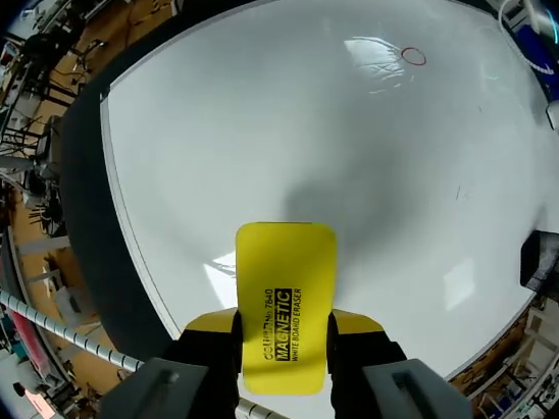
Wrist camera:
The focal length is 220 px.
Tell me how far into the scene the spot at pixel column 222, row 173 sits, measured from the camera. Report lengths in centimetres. Roughly 18.3 centimetres from the viewpoint.
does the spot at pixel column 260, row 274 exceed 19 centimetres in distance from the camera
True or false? false
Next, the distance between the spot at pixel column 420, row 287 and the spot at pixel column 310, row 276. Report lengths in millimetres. Looks like 156 millimetres.
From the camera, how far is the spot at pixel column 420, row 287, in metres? Maybe 0.170 metres.
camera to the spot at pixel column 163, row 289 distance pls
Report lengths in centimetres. Its depth is about 19.0 centimetres.
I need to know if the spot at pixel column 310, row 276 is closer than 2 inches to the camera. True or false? false
